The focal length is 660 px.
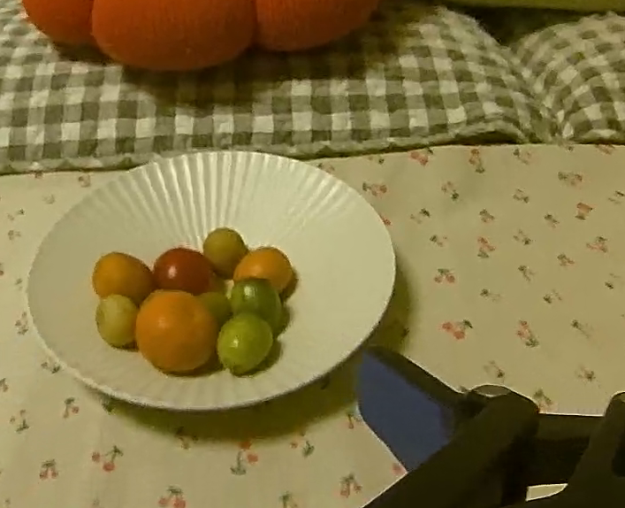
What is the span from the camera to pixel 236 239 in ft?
1.33

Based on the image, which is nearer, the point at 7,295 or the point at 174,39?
the point at 7,295

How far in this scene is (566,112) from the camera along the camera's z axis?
52.6 centimetres

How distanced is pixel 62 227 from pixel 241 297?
0.436 feet

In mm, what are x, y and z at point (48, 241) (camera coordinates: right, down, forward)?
(-162, -7, 383)

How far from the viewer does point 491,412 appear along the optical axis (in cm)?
9.3

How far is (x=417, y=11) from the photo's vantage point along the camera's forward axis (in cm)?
61.8

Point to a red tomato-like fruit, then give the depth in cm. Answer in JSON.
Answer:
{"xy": [183, 269], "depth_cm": 37.7}

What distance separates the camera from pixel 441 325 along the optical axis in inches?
15.11

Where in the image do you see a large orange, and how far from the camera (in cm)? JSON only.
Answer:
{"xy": [176, 331], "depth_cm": 31.9}

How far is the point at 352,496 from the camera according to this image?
30.2 centimetres

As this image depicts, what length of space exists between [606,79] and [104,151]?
1.401 ft

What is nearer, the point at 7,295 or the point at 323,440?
the point at 323,440

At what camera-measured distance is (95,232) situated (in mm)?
404

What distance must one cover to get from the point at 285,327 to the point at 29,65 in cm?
34.3

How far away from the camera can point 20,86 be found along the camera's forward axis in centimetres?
50.4

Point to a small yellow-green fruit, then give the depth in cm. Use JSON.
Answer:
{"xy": [117, 320], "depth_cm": 33.7}

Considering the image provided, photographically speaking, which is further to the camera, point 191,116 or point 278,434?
point 191,116

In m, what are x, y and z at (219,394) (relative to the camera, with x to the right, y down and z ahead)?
(-0.043, 0.067, 0.308)

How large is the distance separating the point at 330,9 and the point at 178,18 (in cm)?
11.7

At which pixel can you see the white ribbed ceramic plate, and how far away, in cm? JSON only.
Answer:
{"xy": [351, 258], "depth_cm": 38.9}
